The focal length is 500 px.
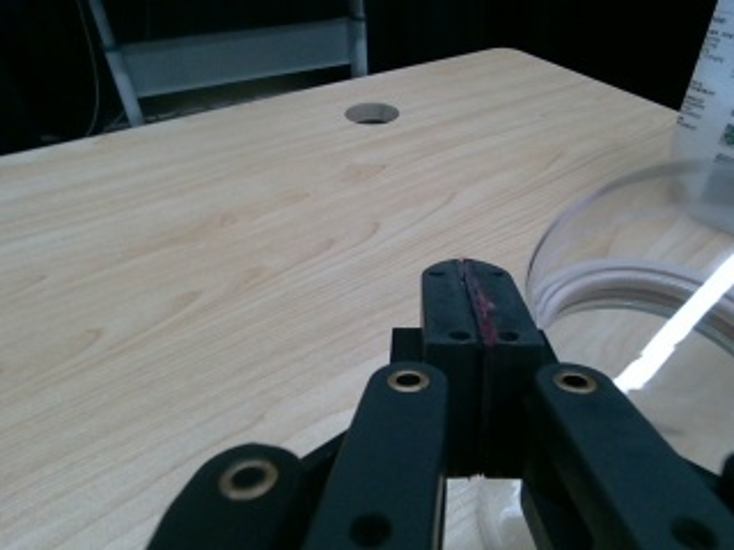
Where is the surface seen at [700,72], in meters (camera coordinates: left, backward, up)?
(-0.208, -0.290, 0.127)

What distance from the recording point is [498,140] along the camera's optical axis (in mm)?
410

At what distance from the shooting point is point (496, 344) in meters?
0.08

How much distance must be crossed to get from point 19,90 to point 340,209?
1.37 m

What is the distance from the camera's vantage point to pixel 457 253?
0.30 metres

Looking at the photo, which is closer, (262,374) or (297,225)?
(262,374)

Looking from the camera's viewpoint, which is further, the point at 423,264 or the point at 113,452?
the point at 423,264

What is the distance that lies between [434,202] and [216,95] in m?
1.45

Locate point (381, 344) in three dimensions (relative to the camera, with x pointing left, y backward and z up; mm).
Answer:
(-8, -247, -35)

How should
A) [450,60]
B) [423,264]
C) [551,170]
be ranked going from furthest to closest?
1. [450,60]
2. [551,170]
3. [423,264]

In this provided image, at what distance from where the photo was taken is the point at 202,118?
1.489 ft

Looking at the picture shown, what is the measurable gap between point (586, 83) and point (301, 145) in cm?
31.4

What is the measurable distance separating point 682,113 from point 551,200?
0.10 meters

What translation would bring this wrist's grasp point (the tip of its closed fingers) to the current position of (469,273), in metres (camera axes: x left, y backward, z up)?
(-0.003, 0.001, 0.008)

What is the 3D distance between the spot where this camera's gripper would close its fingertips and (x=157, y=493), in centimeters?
15.2

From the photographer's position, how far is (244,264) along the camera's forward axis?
0.30 meters

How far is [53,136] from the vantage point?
1508mm

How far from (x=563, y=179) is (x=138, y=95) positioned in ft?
4.77

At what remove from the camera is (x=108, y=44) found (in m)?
1.38

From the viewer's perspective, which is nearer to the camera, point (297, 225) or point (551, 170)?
point (297, 225)

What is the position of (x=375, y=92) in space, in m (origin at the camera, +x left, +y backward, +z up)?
(-0.009, -0.494, 0.180)

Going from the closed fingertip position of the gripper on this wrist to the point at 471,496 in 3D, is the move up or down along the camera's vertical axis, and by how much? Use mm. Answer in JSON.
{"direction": "down", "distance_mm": 78}

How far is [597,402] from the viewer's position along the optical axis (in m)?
0.07

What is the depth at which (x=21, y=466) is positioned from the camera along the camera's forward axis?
21.0 centimetres

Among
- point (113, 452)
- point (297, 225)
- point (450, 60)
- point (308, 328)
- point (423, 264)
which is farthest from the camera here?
point (450, 60)

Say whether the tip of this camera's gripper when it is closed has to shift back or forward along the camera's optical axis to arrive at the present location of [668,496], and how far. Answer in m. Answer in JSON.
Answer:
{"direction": "back", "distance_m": 0.064}

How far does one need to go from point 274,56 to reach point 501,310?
1.68 metres
